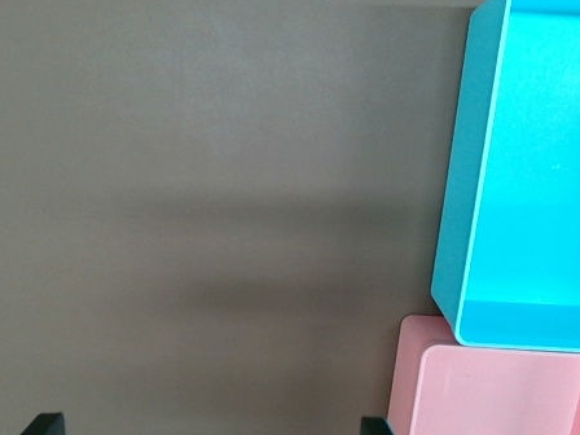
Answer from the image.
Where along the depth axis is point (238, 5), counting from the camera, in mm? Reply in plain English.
The estimated depth of point (238, 5) from the camera is 494mm.

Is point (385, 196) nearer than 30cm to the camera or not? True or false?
false

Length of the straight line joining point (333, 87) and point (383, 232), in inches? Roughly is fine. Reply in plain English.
The estimated distance from point (383, 232) to point (333, 87) is 6in.

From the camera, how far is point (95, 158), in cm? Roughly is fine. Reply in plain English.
Point (95, 158) appears at a camera distance of 51cm.

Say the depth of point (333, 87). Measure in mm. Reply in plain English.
The distance from the camera to point (333, 87) is 514mm.

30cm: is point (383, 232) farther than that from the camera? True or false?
true

